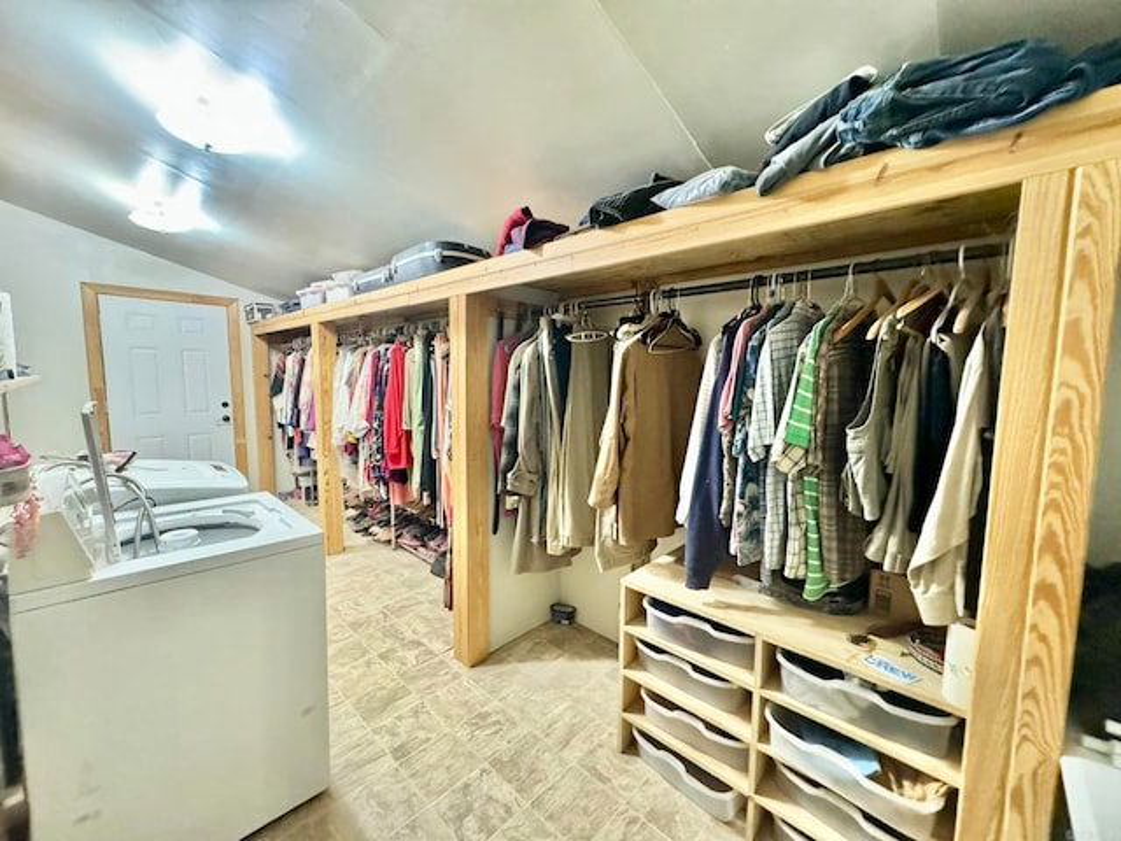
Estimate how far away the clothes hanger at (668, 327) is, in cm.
156.3
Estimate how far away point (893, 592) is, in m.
1.26
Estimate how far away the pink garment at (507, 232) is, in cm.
163.9
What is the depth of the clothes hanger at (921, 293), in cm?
104.8
